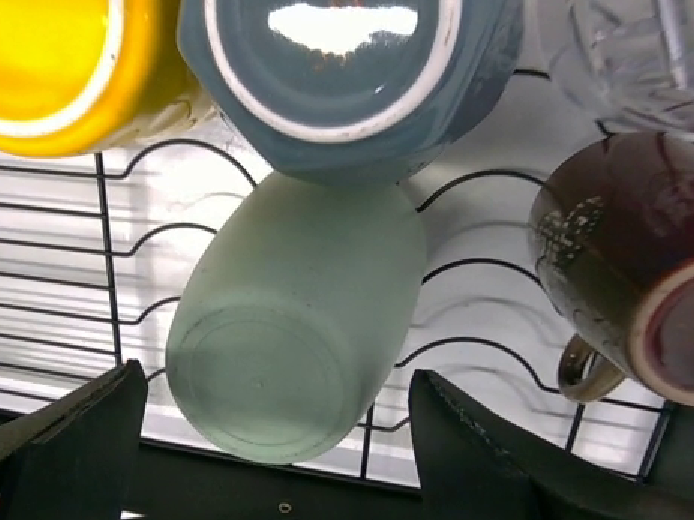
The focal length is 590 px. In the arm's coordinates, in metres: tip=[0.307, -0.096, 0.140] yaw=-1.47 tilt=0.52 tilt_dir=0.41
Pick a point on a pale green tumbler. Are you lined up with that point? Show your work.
Pale green tumbler: at (293, 319)
Where the gripper would land: (275, 379)
Gap right in the picture ≈ 0.005 m
Gap up in the picture ≈ 0.019 m
Picture right, in the arm's axes = (cos(yaw), sin(yaw)) = (cos(-1.47), sin(-1.47)) = (0.101, -0.995)
Picture up, in the arm's axes = (-sin(yaw), cos(yaw)) = (0.995, 0.101)
Move = gap right × picture right + gap up × picture up = 0.005 × (0.101, -0.995) + 0.019 × (0.995, 0.101) = (0.019, -0.003) m
Goal = tip + move = (0.307, -0.096) + (0.019, -0.003) = (0.326, -0.099) m
Distance to move = √(0.019² + (-0.003)²) = 0.019 m
Lined up (within 0.02 m)? 0.019 < 0.02, so yes
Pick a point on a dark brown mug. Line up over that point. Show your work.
Dark brown mug: at (655, 245)
Where the gripper would land: (275, 379)
Gap right in the picture ≈ 0.091 m
Gap up in the picture ≈ 0.034 m
Picture right, in the arm's axes = (cos(yaw), sin(yaw)) = (cos(-1.47), sin(-1.47)) = (0.101, -0.995)
Picture up, in the arm's axes = (-sin(yaw), cos(yaw)) = (0.995, 0.101)
Move = gap right × picture right + gap up × picture up = 0.091 × (0.101, -0.995) + 0.034 × (0.995, 0.101) = (0.043, -0.087) m
Goal = tip + move = (0.307, -0.096) + (0.043, -0.087) = (0.350, -0.183) m
Distance to move = √(0.043² + (-0.087)²) = 0.097 m
Lined up already (within 0.02 m)? 0.097 ≥ 0.02, so no
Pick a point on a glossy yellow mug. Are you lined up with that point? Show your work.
Glossy yellow mug: at (42, 50)
Where the gripper would land: (275, 379)
Gap right in the picture ≈ -0.063 m
Gap up in the picture ≈ 0.078 m
Picture right, in the arm's axes = (cos(yaw), sin(yaw)) = (cos(-1.47), sin(-1.47)) = (0.101, -0.995)
Picture up, in the arm's axes = (-sin(yaw), cos(yaw)) = (0.995, 0.101)
Move = gap right × picture right + gap up × picture up = -0.063 × (0.101, -0.995) + 0.078 × (0.995, 0.101) = (0.071, 0.071) m
Goal = tip + move = (0.307, -0.096) + (0.071, 0.071) = (0.378, -0.025) m
Distance to move = √(0.071² + 0.071²) = 0.100 m
Lined up (within 0.02 m)? 0.100 ≥ 0.02, so no
